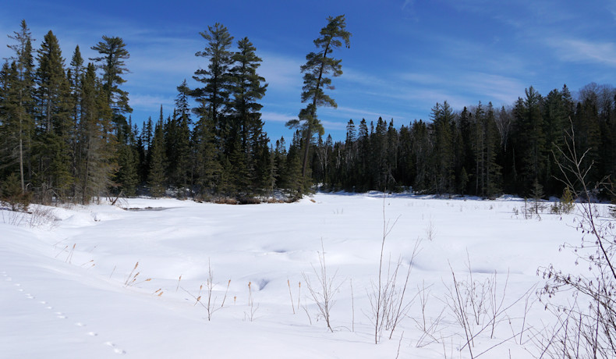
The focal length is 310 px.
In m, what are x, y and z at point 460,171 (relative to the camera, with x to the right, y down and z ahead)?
(21.01, -1.13, 42.06)

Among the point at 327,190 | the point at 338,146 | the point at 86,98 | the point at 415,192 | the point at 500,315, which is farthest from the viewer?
the point at 338,146

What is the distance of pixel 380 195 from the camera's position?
3872 cm

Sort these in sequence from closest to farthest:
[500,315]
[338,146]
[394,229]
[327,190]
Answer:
[500,315]
[394,229]
[327,190]
[338,146]

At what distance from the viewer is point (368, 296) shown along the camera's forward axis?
150 inches

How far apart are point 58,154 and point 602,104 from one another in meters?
80.4

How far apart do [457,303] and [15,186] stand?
2009 centimetres

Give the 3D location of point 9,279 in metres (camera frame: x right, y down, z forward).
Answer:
(-2.66, 0.89, 2.72)

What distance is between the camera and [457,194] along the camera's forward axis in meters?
40.1

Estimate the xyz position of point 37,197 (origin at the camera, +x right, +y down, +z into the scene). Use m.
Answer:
(-14.87, 1.01, 16.80)

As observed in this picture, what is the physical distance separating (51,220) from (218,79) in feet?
72.7

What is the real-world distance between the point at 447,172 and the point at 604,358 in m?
41.9

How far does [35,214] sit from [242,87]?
22.4 m

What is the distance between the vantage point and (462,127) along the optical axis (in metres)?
52.3

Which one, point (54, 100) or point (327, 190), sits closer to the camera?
point (54, 100)

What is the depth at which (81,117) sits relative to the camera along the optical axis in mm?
20406

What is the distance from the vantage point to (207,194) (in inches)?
1055

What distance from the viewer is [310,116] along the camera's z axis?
23156 millimetres

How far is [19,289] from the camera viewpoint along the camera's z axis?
240 cm

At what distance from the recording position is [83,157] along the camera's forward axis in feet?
68.3

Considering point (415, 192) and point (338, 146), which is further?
point (338, 146)

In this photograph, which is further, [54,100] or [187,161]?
[187,161]

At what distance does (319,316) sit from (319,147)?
234 ft
